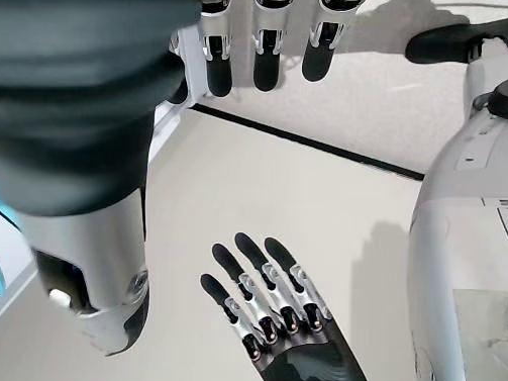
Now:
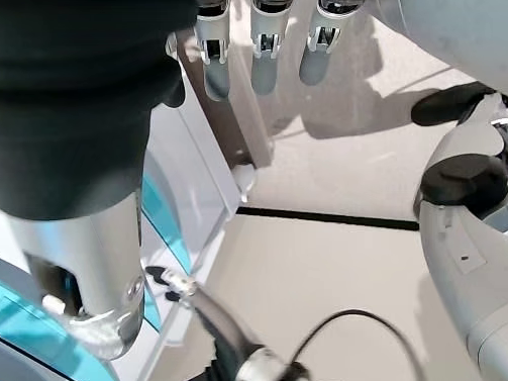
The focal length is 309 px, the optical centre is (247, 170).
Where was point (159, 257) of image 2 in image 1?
hidden
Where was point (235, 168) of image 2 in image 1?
hidden
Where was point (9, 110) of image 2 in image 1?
on the gripper
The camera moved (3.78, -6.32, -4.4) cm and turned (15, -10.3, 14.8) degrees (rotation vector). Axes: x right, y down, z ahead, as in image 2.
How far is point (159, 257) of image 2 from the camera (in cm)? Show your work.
Same point in image 1: hidden, so can't triangulate
Depth by eye ≈ 61.3 cm
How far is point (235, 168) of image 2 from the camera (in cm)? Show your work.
Same point in image 1: hidden, so can't triangulate
Depth by eye ≈ 93.0 cm
